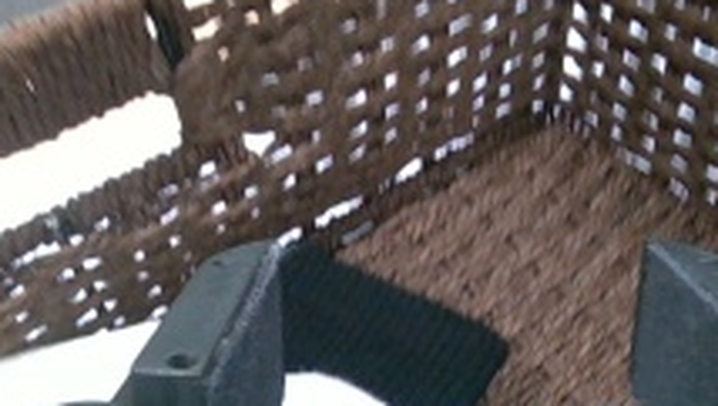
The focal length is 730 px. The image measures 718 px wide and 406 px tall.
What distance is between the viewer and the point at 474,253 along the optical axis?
25.2 centimetres

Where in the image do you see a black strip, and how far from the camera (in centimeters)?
[394,347], 18.9 centimeters

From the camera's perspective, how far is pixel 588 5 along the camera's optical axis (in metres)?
0.255

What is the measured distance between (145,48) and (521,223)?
0.142 metres

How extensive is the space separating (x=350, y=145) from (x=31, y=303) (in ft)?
0.346

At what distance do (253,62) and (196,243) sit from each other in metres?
0.058

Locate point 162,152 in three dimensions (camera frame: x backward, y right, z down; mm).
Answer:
(-200, -53, -13)

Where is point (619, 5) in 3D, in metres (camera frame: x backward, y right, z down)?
(-0.243, 0.086, -0.065)

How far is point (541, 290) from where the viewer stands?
240 mm

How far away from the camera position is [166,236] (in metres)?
0.213

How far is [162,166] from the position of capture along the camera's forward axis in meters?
0.202

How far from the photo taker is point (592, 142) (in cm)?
28.2

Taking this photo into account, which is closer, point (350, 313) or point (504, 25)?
point (350, 313)

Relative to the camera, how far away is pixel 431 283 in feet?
0.807

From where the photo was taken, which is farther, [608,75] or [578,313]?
[608,75]

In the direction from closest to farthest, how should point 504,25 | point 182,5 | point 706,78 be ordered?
point 182,5 < point 706,78 < point 504,25

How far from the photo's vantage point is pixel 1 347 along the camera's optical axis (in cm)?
19.9

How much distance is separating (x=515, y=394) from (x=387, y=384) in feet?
0.174
